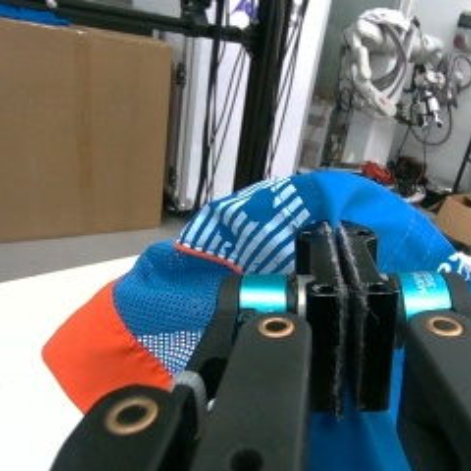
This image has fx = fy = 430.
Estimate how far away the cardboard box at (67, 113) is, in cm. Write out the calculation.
Physical span ~ 86.1 cm
Edge pixels: (67, 28), (67, 234)
Span in pixels = 234 - 28 = 206 px
Depth = focal length * physical span / span in pixels = 430 * 86.1 / 206 = 179.7 cm
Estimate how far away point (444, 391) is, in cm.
5.8
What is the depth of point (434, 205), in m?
3.274
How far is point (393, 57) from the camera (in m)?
2.865
